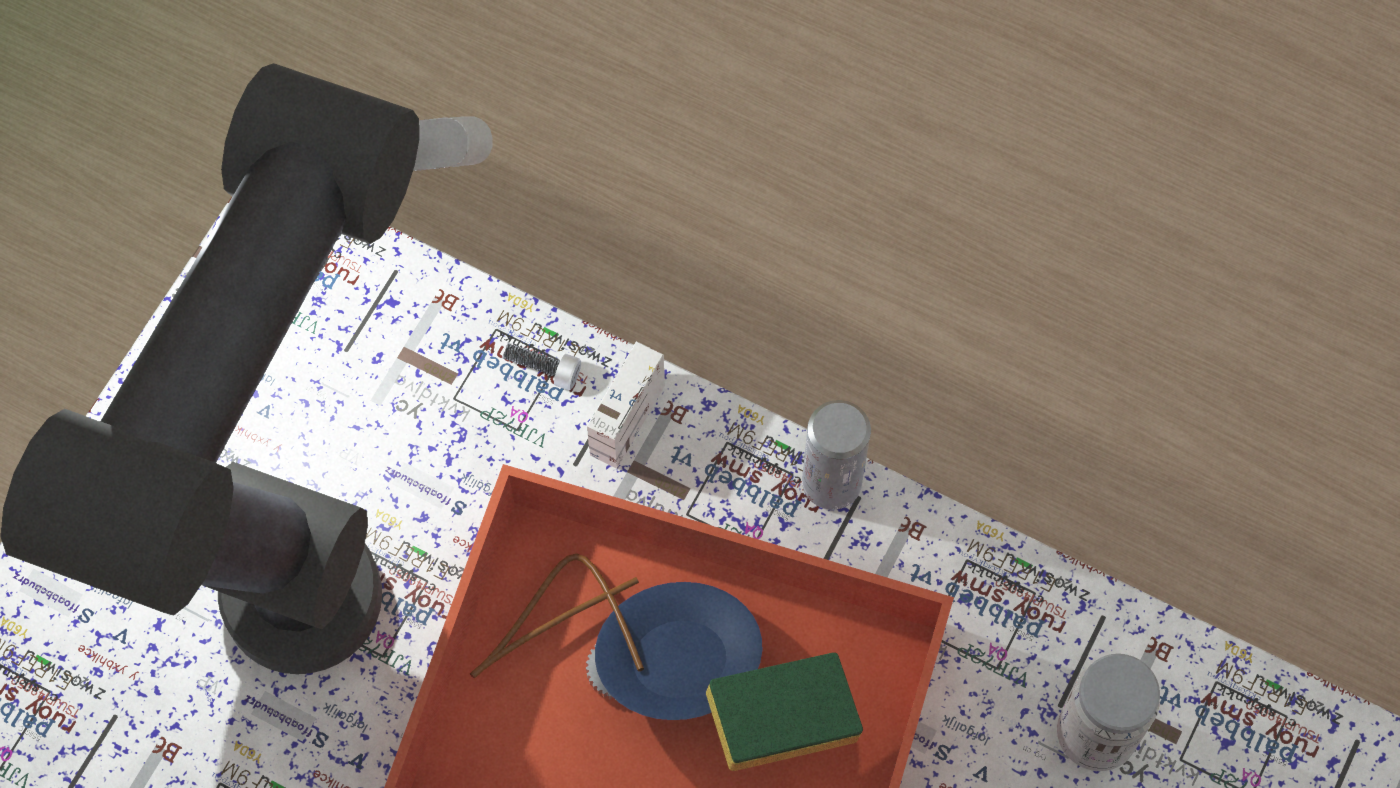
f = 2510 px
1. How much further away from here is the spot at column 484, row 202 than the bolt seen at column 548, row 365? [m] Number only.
0.94
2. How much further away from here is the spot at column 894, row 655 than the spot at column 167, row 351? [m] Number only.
0.46
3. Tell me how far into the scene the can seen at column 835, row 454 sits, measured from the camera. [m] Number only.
2.09
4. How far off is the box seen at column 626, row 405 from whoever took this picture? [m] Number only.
2.17
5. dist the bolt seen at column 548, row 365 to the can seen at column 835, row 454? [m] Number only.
0.30
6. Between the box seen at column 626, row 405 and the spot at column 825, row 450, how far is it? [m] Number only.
0.19
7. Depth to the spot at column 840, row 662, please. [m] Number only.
2.09
